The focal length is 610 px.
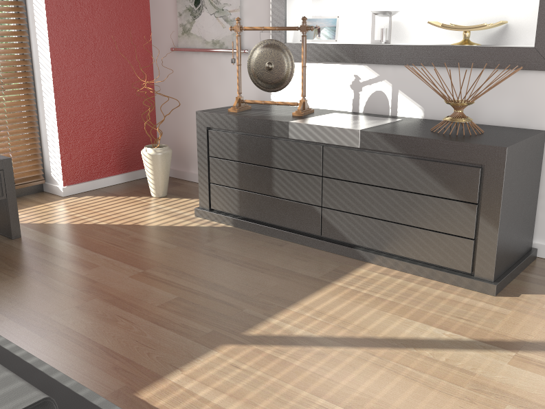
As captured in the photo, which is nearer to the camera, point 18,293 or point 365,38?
point 18,293

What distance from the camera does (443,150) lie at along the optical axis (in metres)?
2.49

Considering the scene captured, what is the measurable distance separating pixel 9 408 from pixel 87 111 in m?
3.00

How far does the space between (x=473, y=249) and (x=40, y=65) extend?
2.81 meters

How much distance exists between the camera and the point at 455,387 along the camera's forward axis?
6.06 feet

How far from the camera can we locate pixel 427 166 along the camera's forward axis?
8.36 feet

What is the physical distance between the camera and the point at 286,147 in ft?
9.85

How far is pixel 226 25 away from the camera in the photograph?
3.79 metres

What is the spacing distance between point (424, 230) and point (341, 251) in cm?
44

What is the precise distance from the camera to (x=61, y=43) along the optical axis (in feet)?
12.3

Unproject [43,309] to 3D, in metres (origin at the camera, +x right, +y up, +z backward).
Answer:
(-0.89, -0.41, -2.36)

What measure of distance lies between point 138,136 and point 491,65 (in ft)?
8.17

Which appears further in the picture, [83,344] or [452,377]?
[83,344]

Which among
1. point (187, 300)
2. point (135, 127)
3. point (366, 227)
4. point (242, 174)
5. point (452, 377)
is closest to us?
point (452, 377)

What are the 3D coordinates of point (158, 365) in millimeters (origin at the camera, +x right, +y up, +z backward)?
(-369, -520, -1972)

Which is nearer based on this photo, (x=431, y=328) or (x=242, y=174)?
(x=431, y=328)

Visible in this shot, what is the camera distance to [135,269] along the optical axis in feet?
9.04

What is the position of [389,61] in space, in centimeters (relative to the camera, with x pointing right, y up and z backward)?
(60, 74, -314)

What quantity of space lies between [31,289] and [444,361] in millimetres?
1665

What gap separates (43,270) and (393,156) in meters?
1.64

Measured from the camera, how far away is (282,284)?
258 centimetres

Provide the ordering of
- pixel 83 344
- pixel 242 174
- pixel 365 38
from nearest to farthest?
pixel 83 344
pixel 242 174
pixel 365 38

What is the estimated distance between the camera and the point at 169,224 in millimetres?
3378
